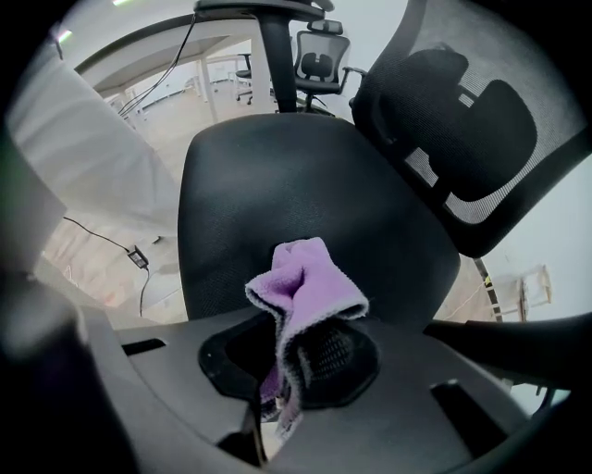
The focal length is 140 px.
Quick one: point (406, 158) or the seat at (305, 175), which is farther out from the camera?
(A) the seat at (305, 175)
(B) point (406, 158)
B

What's the camera depth reading for point (348, 188)?
(A) 0.42 m
(B) 0.21 m
B

Range to point (382, 293)?
(A) 0.08 m
(B) 0.26 m
(C) 0.15 m
C

Based on this photo, what's the distance between the seat at (305, 175) and the cloth at (311, 282)?
(A) 0.08 m
(B) 0.17 m
(C) 0.33 m
(D) 0.66 m
B

From where this photo was taken, how far away is point (190, 305)?
(A) 0.12 m
(B) 0.03 m
(C) 0.08 m
(D) 0.05 m
A

Point (188, 241) vs the cloth at (311, 282): how much deeper into the scene is the first?
(A) 0.06 m
(B) 0.09 m
A

Can you estimate how far point (190, 305) is from point (360, 176)?
(A) 0.31 m
(B) 0.16 m
A

